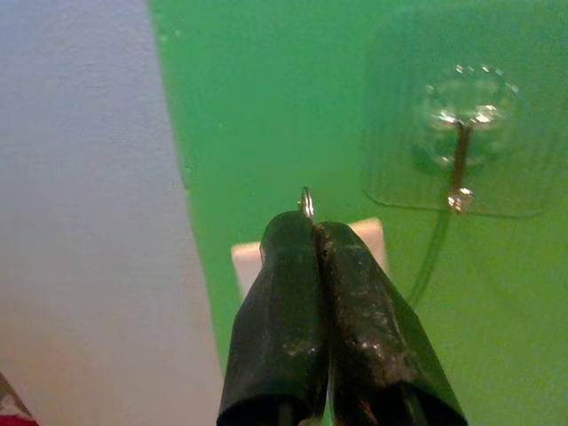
Is the point at (550, 182) nearer than 7 cm to the camera or not? Write 1 for yes and 0 for no. Answer: 0
The point at (375, 26) closer than 5 cm to the lens? Write 1 for yes and 0 for no. Answer: 0
Report the point-to-point distance between the point at (375, 26) and the point at (114, 219). Answer: 16.5 cm
Is the point at (114, 219) less than 10 cm away from where the picture was taken? Write 1 for yes and 0 for no. Answer: 0
Give an estimate of the distance between the point at (355, 128) and the point at (550, 182). Answer: 5.8 cm
Could you work out the distance between the point at (559, 38) and the point at (382, 67)? Answer: 4.3 cm
The point at (559, 38) closer than 20 cm to the lens? Write 1 for yes and 0 for no. Answer: 1
